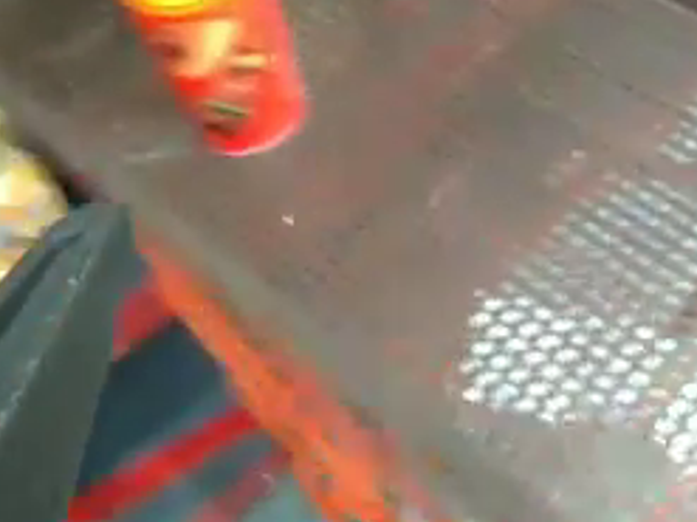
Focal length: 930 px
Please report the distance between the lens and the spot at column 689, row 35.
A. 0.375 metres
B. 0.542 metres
B. 0.542 metres
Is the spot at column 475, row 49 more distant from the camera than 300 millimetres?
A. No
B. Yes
B. Yes
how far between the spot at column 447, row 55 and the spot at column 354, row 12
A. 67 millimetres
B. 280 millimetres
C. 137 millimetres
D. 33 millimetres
A. 67 millimetres
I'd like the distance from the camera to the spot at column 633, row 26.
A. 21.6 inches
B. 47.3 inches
A. 21.6 inches
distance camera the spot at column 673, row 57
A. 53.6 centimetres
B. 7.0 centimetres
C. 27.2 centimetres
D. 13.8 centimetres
A. 53.6 centimetres
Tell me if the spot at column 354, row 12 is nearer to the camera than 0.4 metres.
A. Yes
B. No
B. No
